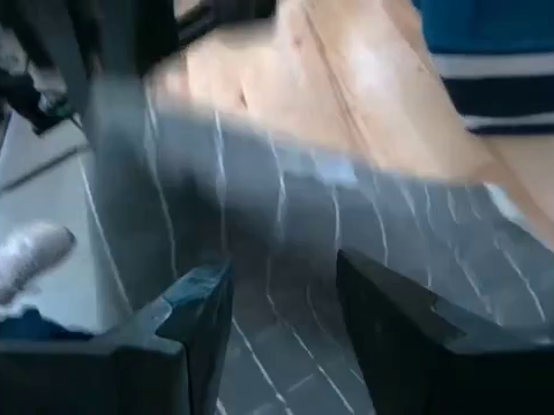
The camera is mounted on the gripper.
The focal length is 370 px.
In gripper-forward terms, how far away is the striped towel at <525, 52> from the tips? Give it in centimeters. Number only.
16.6
Tell me how to nudge the arm so it's aiming right at the striped towel at <525, 52>. Give it in centimeters.
16.8 to the right, 6.5 up
